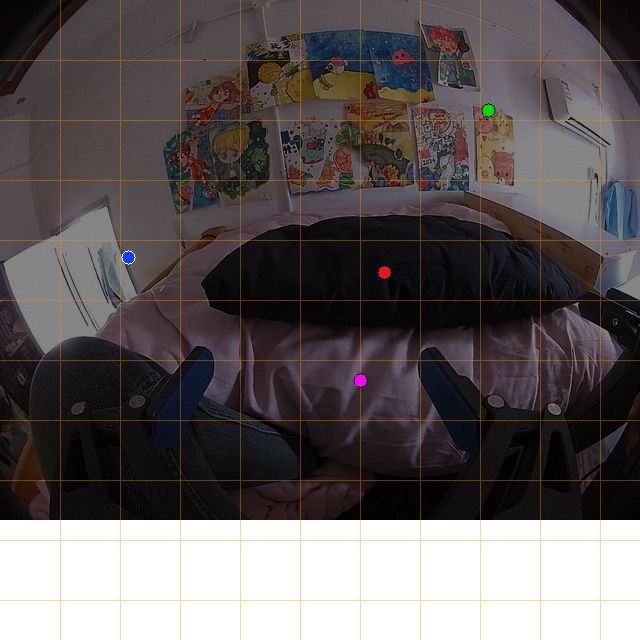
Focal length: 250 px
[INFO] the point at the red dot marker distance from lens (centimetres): 22.8
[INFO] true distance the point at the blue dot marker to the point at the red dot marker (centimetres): 149.1
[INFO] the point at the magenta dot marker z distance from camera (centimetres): 23.7
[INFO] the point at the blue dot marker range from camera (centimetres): 113.9
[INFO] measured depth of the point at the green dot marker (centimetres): 73.5
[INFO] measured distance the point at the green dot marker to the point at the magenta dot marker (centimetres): 127.4
